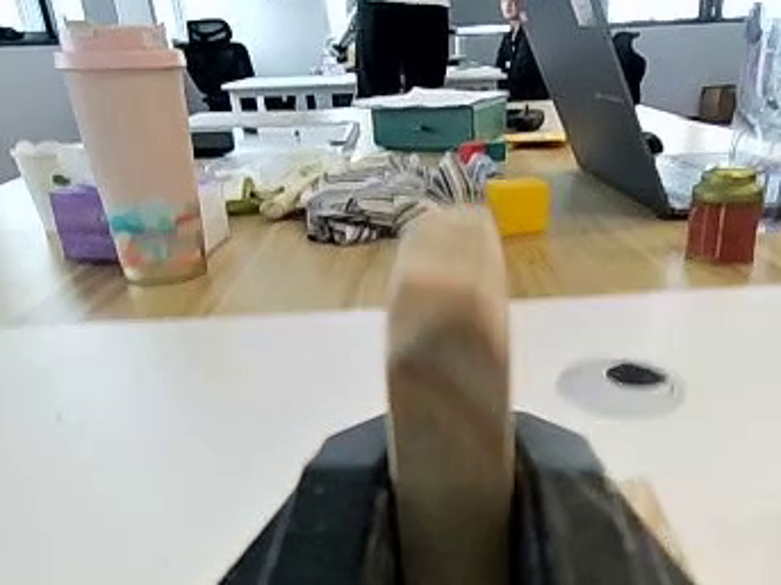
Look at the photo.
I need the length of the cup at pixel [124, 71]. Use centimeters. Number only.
16.2
